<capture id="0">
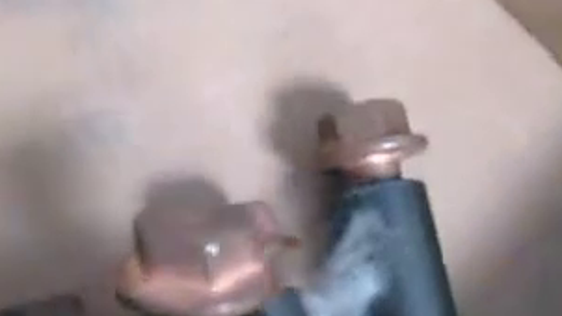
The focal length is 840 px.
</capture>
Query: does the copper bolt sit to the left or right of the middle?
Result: right
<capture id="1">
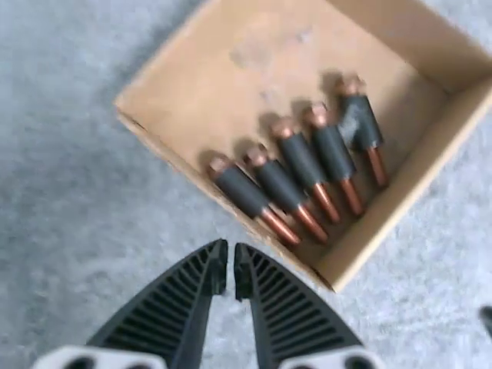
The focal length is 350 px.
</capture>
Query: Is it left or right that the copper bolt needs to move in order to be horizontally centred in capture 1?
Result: left
